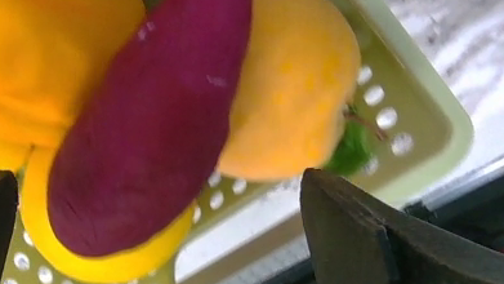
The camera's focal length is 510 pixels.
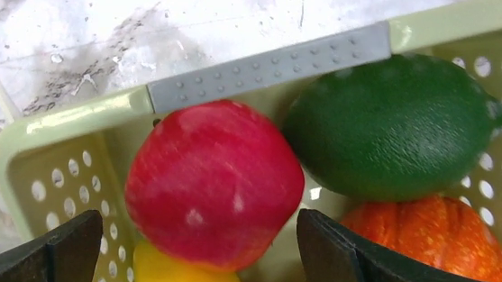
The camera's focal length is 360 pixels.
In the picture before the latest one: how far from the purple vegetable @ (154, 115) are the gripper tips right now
0.9 inches
